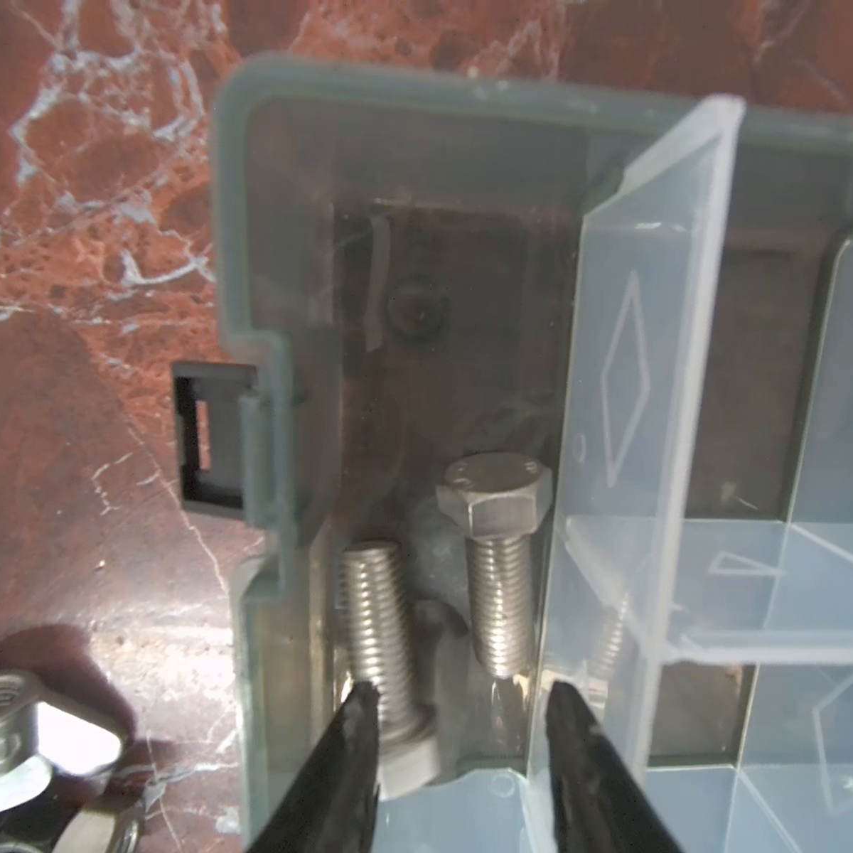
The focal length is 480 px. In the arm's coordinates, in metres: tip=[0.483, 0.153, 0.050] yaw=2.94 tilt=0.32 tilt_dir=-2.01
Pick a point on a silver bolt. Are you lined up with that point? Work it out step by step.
Silver bolt: pixel (496, 490)
Going straight down, the gripper lands at: (454, 606)
Gap right in the image ≈ 0.008 m
Gap up in the image ≈ 0.037 m
Image right, in the arm's axes = (cos(yaw), sin(yaw)) = (cos(2.94), sin(2.94)) = (-0.980, 0.200)
Image up, in the arm's axes = (-sin(yaw), cos(yaw)) = (-0.200, -0.980)
Move = gap right × image right + gap up × image up = 0.008 × (-0.980, 0.200) + 0.037 × (-0.200, -0.980) = (-0.015, -0.035) m
Target = tip + move = (0.483, 0.153) + (-0.015, -0.035) = (0.468, 0.118) m
Distance to move = √((-0.015)² + (-0.035)²) = 0.038 m
Lined up (within 0.02 m)? 0.038 ≥ 0.02, so no
